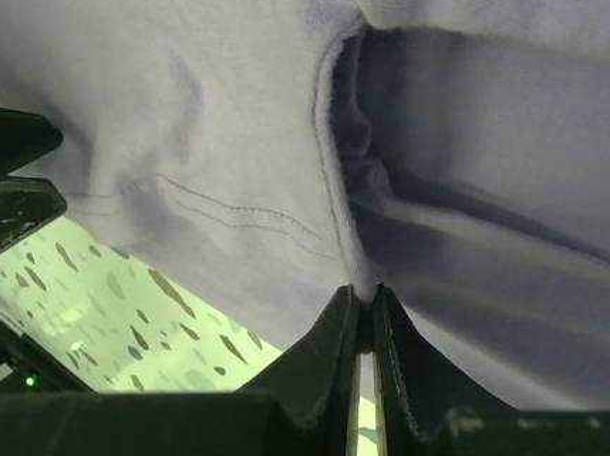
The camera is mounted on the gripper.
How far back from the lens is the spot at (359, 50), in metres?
That's 0.116 m.

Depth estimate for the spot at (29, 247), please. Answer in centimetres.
Approximately 36.8 cm.

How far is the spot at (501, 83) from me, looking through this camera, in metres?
Around 0.105 m.

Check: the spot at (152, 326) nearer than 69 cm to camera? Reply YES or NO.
YES

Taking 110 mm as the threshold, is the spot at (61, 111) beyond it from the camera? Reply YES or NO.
YES

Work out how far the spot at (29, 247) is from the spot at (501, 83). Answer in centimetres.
Around 33.8 cm.

